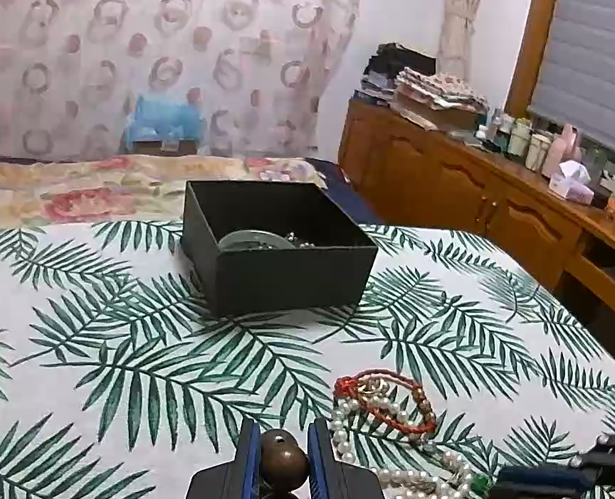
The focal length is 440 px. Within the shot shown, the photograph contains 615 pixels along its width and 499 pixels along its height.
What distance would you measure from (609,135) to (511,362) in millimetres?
1685

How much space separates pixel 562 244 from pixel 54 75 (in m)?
2.175

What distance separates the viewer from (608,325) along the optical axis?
1.310m

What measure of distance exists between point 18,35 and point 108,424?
209.4 centimetres

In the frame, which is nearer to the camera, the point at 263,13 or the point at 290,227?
the point at 290,227

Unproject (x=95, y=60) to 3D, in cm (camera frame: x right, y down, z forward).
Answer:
(-96.3, -92.9, 175.5)

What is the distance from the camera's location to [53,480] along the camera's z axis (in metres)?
0.169

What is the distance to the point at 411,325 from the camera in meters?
0.357

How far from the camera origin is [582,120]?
1596mm

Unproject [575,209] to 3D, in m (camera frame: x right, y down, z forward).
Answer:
(0.866, -0.164, 1.234)

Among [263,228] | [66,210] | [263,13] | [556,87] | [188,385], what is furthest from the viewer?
[263,13]

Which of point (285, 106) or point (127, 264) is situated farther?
point (285, 106)

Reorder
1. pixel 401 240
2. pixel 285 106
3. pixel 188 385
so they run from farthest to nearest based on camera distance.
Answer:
pixel 285 106 → pixel 401 240 → pixel 188 385

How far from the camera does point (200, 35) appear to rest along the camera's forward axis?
6.300ft

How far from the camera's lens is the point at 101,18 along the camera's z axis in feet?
5.487

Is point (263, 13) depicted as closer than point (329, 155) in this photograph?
Yes

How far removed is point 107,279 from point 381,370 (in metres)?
0.224

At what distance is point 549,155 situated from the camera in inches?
60.71

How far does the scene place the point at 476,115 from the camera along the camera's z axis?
1.863 m

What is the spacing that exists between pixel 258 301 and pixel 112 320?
0.108m

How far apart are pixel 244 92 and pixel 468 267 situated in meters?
1.895

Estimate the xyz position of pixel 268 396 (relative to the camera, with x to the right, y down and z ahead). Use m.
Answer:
(-0.024, 0.090, 0.257)

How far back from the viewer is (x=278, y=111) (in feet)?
7.272
